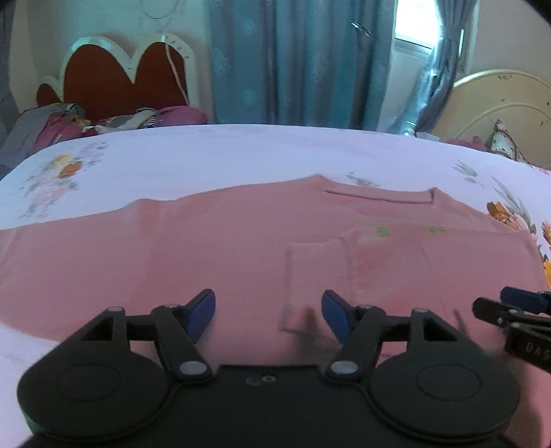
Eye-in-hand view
Relative to point [169, 217], how far back does the floral bed sheet at pixel [241, 155] sit? 10.8 centimeters
which is nearer, point [162, 34] or point [111, 318] point [111, 318]
How far is point [347, 286] away from the floral bed sheet at pixel [241, 155]? 27.1 centimeters
Point [385, 82] or point [285, 245], farther from camera? point [385, 82]
Work out how far point [353, 267] is from the camera's viewpoint. 24.0 centimeters
I'd like the distance from the camera to point [347, 286]. 22.4 centimeters
